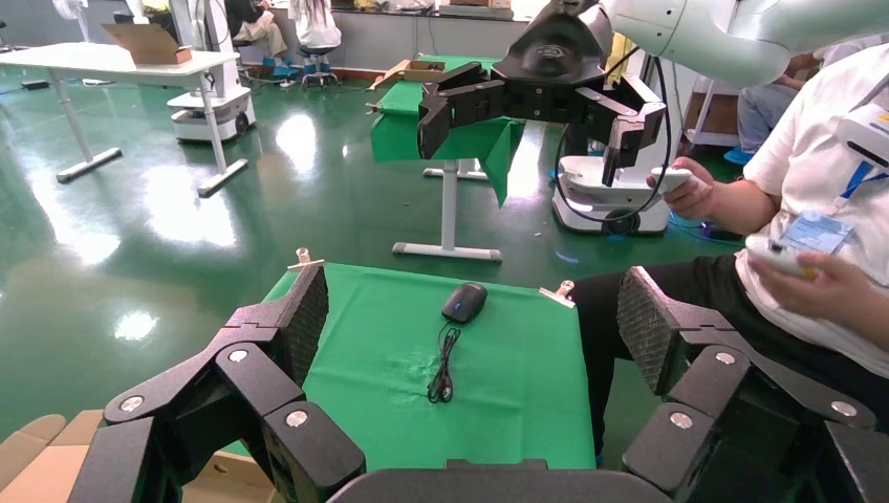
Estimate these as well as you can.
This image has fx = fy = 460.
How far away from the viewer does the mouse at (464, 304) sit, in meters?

0.82 meters

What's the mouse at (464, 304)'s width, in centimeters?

6 centimeters

